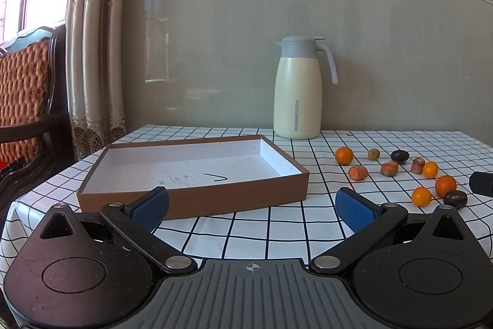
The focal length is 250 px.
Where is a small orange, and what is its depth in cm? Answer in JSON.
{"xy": [344, 156], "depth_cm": 50.2}
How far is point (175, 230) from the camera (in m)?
0.296
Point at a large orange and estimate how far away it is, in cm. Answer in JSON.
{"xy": [446, 183], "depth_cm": 33.4}
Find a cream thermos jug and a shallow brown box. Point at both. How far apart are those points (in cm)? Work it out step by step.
Cream thermos jug: pixel (297, 91), depth ≈ 65.2 cm
Shallow brown box: pixel (216, 176), depth ≈ 45.4 cm
Difference in the image plane ≈ 25.7 cm
Depth difference = 65.2 − 45.4 = 19.8 cm
Total distance = √(difference in the image plane² + depth difference²) = √(25.7² + 19.8²) = 32.4 cm
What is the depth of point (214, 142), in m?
0.533
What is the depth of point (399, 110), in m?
0.766
